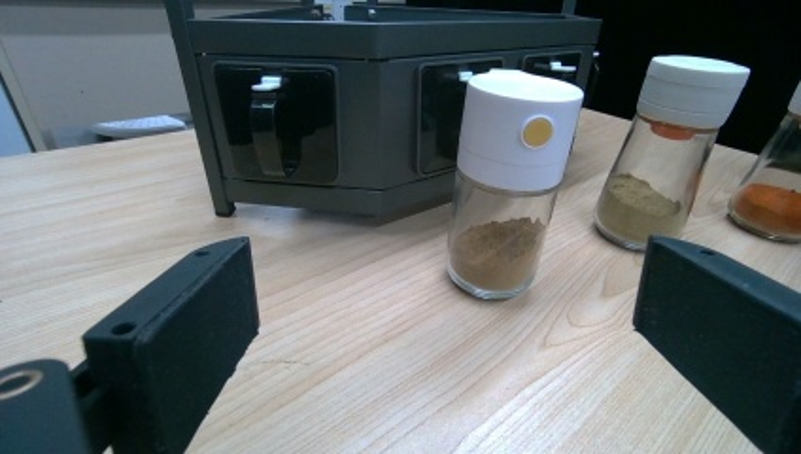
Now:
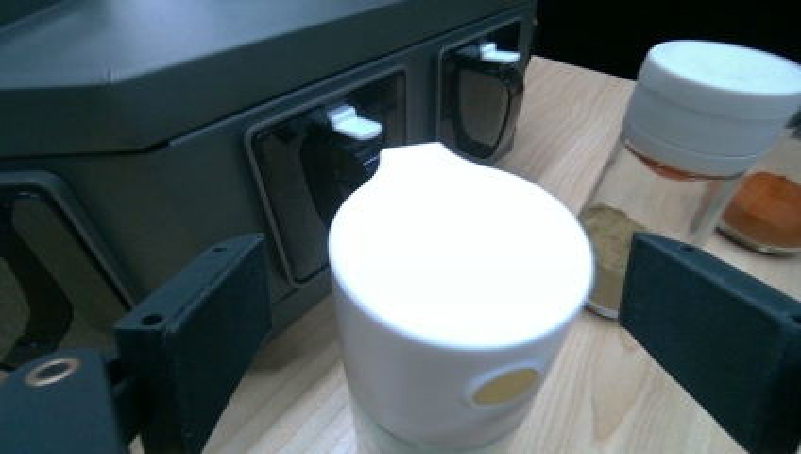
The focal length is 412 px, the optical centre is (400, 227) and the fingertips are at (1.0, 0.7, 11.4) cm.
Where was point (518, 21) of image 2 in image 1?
[579, 53]
